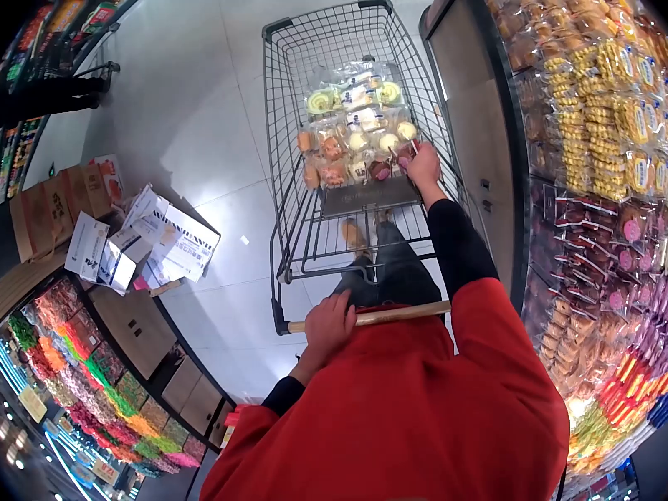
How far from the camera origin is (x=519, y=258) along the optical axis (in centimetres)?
68.4

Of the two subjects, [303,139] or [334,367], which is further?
[303,139]

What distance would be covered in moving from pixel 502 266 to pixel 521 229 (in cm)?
25.8

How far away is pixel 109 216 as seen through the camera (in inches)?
50.06

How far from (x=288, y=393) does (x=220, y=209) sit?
1.395 m

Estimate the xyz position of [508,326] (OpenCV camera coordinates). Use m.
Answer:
(0.206, 0.088, 0.245)

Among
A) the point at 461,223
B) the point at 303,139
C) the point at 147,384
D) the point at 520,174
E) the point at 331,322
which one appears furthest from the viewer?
the point at 147,384

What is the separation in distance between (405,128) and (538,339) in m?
0.777

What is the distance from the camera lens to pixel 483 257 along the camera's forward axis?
0.351 m

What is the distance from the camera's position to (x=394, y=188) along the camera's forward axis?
0.748m

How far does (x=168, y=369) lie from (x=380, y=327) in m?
2.328

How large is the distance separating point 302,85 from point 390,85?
1.003ft

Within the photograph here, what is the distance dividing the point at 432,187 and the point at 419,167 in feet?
0.209

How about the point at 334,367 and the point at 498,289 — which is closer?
the point at 498,289

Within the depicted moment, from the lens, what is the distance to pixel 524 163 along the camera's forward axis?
553mm

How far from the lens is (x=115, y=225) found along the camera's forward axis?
1.306 metres

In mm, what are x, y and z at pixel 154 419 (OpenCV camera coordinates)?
(-1467, 1338, 1353)

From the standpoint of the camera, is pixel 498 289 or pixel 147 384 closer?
pixel 498 289

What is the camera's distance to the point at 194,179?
4.929 feet

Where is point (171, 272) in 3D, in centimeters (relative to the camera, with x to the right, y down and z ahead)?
(-124.4, 15.3, 169.1)

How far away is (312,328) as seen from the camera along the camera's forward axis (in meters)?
0.527

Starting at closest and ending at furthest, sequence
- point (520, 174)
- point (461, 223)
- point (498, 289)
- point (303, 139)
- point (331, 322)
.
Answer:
point (498, 289) < point (461, 223) < point (331, 322) < point (520, 174) < point (303, 139)

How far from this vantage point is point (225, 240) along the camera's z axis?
162.8 cm
